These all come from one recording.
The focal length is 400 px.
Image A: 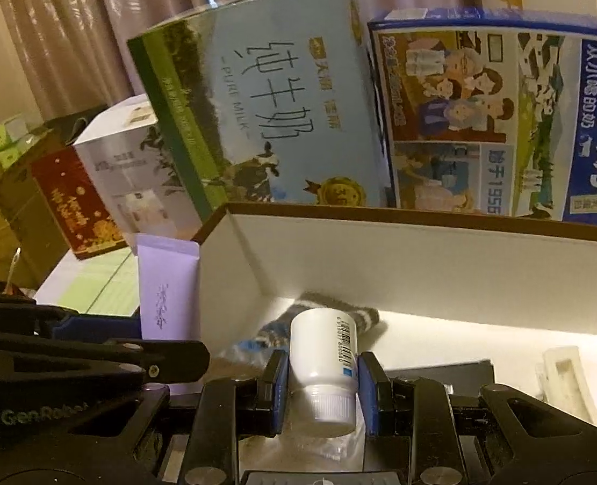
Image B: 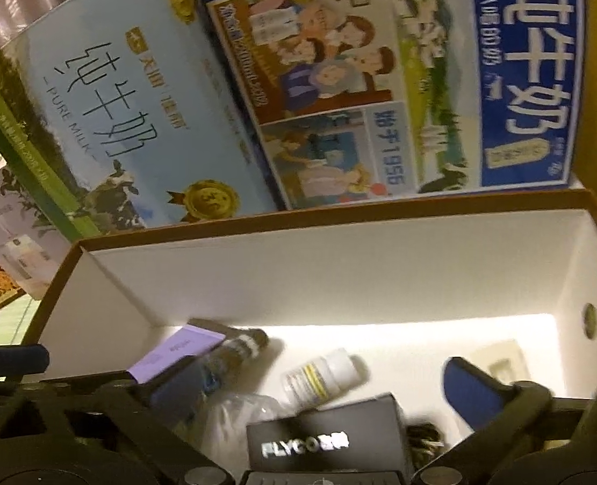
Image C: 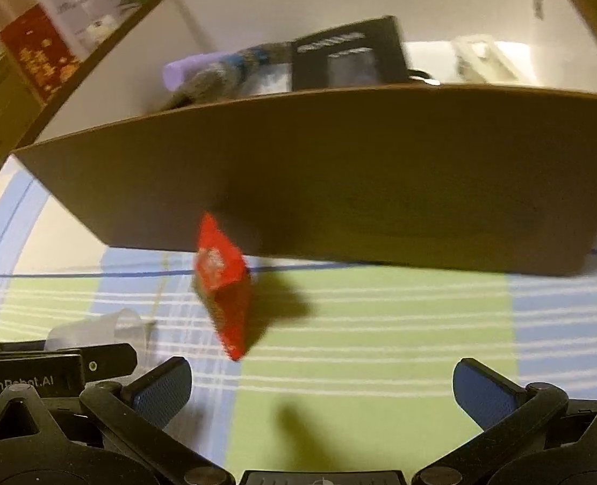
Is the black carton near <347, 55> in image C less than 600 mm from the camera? yep
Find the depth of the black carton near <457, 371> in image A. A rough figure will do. The black carton near <457, 371> in image A sits about 219 mm away.
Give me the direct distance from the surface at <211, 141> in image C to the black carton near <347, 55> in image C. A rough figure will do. Close to 127 mm.
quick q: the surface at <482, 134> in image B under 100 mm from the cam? nope
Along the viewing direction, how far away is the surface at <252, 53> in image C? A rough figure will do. It's roughly 315 mm from the lens.
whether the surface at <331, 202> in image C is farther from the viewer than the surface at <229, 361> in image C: nope
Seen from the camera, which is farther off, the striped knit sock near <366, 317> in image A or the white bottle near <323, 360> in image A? The striped knit sock, by depth.
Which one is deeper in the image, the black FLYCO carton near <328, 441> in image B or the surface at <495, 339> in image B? That would be the surface at <495, 339> in image B.
